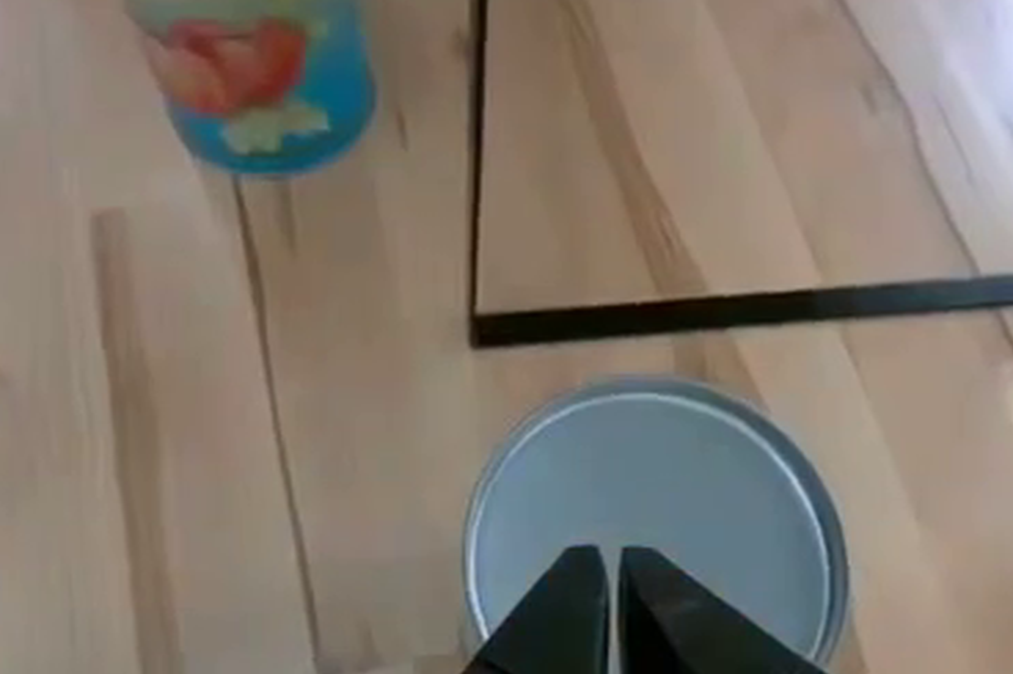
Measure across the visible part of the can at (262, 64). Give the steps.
Real span ≈ 6.0 cm
Endpoints: (150, 64), (367, 64)
Apparent span = 367 - 150 = 217 px
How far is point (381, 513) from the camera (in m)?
0.25
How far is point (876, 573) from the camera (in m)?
0.26
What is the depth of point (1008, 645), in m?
0.25
